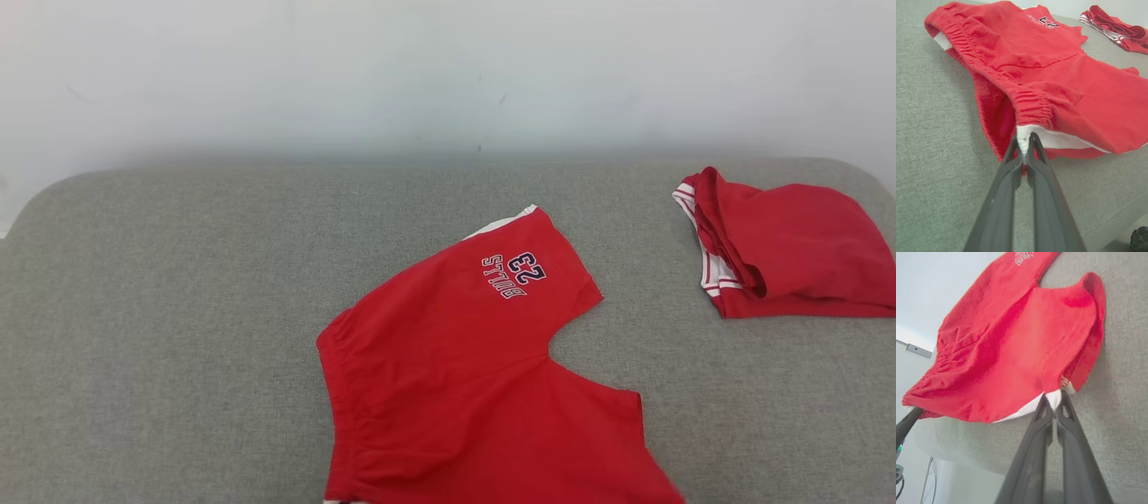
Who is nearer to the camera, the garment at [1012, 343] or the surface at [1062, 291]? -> The surface at [1062, 291].
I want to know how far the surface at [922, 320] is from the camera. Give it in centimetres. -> 100.4 centimeters.
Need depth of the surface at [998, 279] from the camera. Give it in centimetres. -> 32.8 centimeters.
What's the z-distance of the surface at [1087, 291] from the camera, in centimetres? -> 17.0 centimeters.
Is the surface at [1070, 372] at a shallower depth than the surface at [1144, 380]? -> No.
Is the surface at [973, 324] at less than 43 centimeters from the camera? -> Yes.
